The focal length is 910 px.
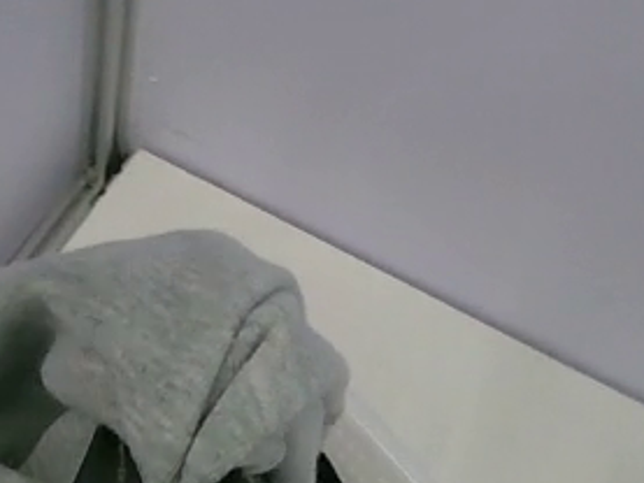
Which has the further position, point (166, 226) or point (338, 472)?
point (166, 226)

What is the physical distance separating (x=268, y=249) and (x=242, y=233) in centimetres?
2.7

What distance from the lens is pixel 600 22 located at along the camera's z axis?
1.847 ft

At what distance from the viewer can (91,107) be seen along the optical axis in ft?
2.523

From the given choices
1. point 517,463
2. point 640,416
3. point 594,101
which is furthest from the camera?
point 640,416

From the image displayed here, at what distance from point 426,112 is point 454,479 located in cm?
28.5

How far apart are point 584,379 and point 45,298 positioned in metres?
0.740

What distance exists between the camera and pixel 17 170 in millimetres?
684

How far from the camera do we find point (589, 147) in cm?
63.1

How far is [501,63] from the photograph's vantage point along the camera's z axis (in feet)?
2.003

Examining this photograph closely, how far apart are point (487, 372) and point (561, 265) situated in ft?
0.394

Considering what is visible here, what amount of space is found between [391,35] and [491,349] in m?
0.305

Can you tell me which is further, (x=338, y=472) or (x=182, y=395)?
(x=338, y=472)

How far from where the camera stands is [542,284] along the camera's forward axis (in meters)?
0.746

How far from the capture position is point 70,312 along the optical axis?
0.120 metres

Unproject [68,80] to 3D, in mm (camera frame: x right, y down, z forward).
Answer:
(-198, -126, 699)

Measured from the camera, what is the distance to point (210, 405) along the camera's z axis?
0.102 meters

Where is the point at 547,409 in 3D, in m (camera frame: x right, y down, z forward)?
(0.186, 0.142, 0.780)

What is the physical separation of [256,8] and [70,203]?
26.3 centimetres

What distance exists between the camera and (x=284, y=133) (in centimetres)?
73.7

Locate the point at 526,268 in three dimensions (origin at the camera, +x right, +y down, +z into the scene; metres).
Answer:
(0.157, 0.022, 0.737)

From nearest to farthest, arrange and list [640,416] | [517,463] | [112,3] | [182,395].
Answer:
[182,395], [112,3], [517,463], [640,416]

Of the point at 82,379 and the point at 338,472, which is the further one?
the point at 338,472
